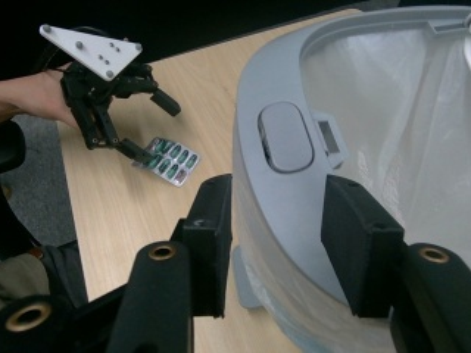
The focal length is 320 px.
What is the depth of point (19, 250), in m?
0.560
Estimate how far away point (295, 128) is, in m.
0.149
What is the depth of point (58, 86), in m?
0.371
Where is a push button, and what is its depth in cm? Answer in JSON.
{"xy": [284, 137], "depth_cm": 14.7}
